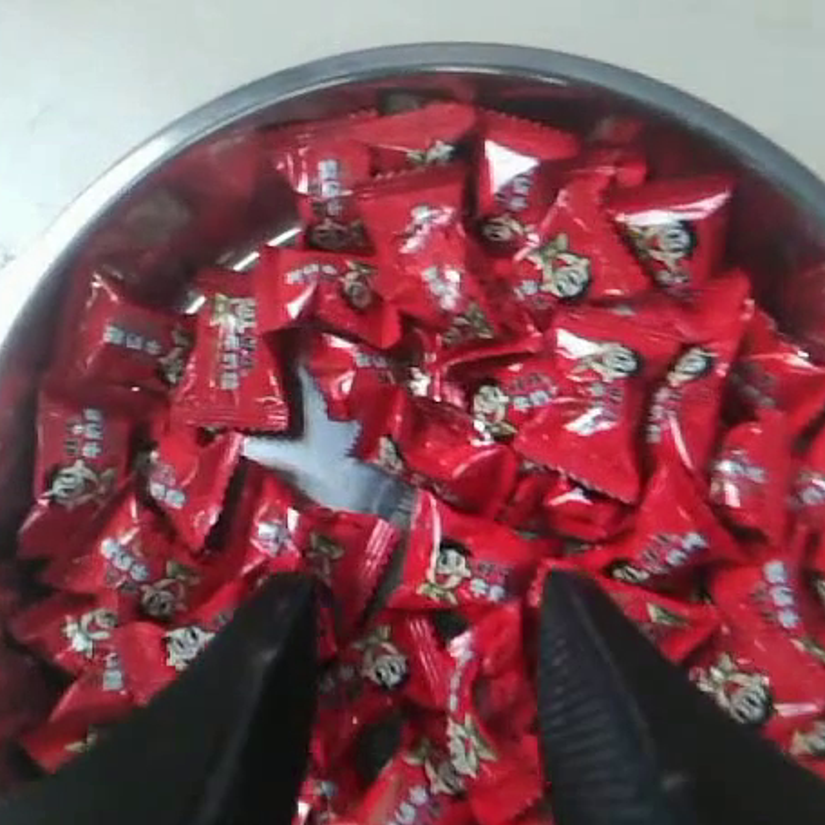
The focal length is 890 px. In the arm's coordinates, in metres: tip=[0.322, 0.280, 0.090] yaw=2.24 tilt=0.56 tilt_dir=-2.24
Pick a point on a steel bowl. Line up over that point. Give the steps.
Steel bowl: pixel (192, 199)
Where the gripper would land: (474, 604)
Error right in the image: about -0.074 m
Error up in the image: about 0.100 m
Image right, in the arm's axes = (cos(yaw), sin(yaw)) = (cos(2.24), sin(2.24)) = (-0.620, 0.784)
Image up, in the arm's axes = (-sin(yaw), cos(yaw)) = (-0.784, -0.620)
Move = error right * image right + error up * image up = -0.074 * (-0.620, 0.784) + 0.100 * (-0.784, -0.620) = (-0.033, -0.120) m
Target = tip + move = (0.322, 0.280) + (-0.033, -0.120) = (0.289, 0.160) m
Distance to move = sqrt((-0.033)^2 + (-0.120)^2) = 0.124 m
Already lined up (within 0.02 m)? 0.124 >= 0.02, so no
